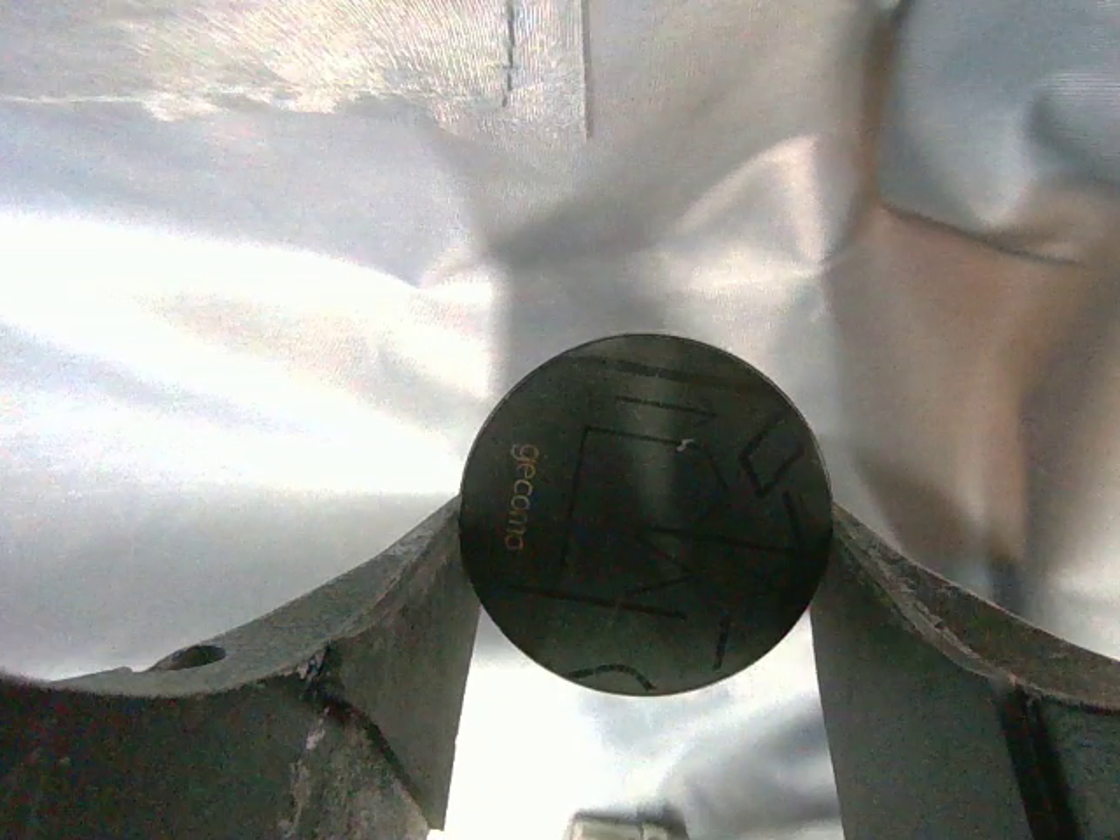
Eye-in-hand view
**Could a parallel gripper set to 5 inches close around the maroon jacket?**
No maroon jacket in this image

